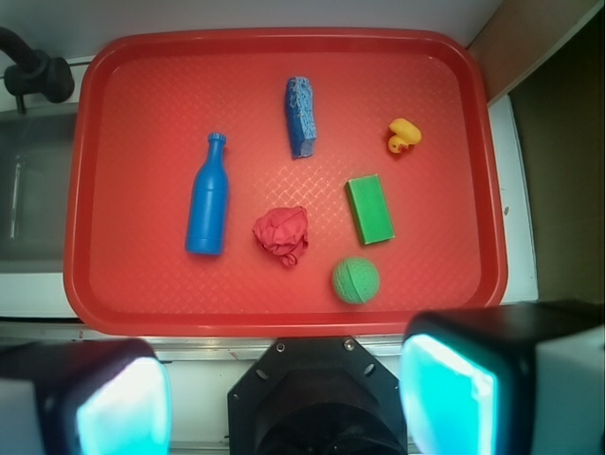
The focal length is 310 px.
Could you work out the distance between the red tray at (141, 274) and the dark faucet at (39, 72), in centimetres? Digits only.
23.2
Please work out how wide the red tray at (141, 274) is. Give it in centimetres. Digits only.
41.8
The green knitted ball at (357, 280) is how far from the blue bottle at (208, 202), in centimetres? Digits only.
14.9
